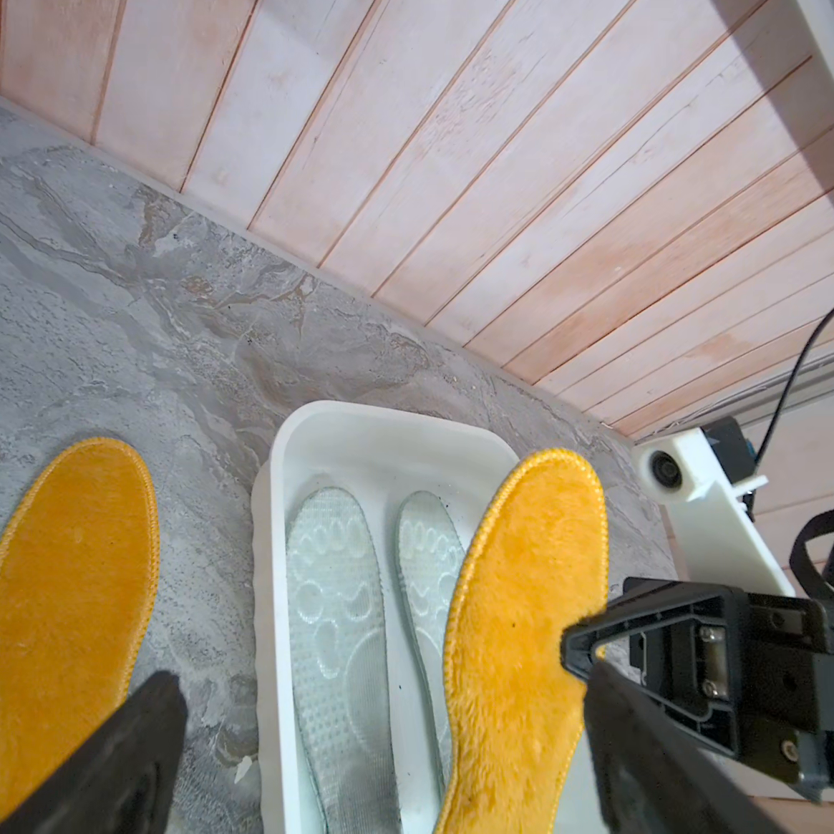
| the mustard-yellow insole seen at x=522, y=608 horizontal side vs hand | right |
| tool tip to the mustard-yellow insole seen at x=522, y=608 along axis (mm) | 88 |
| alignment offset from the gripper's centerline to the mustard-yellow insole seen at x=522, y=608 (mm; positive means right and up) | [59, -76] |
